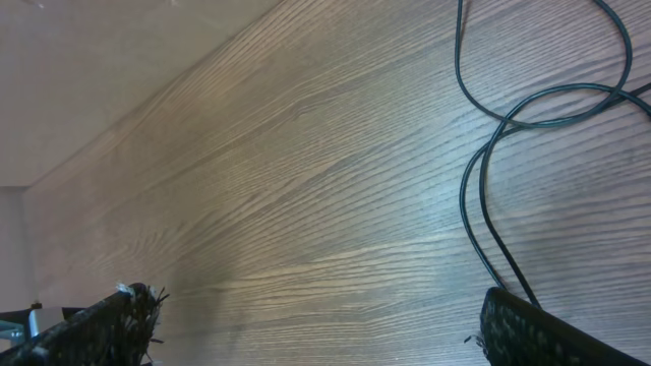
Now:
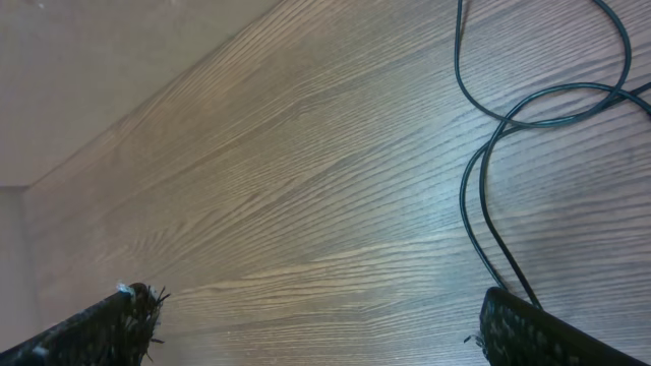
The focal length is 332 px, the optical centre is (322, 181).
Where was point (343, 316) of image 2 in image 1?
[343, 317]
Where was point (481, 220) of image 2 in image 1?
[481, 220]
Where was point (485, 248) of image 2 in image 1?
[485, 249]
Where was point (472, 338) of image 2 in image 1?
[472, 338]
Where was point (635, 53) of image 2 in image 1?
[635, 53]
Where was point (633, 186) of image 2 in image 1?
[633, 187]
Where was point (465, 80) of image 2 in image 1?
[465, 81]
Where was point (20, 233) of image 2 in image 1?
[20, 233]
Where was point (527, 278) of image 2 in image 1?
[527, 278]
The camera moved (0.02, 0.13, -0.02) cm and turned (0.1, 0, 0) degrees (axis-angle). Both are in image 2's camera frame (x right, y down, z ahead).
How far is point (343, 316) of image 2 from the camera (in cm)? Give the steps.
Same point in image 1: (343, 317)
Lens distortion: small
With the camera's turn undone = (343, 317) rotated by (-0.1, 0, 0) degrees = (343, 318)
Shift in y = 318 - 316 = 2 px, too small to triangulate
Depth by eye ≈ 44.4 cm
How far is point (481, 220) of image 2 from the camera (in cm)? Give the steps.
Same point in image 1: (481, 220)
Lens distortion: small
With the camera's turn undone = (481, 220) rotated by (-0.1, 0, 0) degrees = (481, 221)
Shift in y = 221 - 220 = 1 px, too small to triangulate
Depth by eye ≈ 35.8 cm
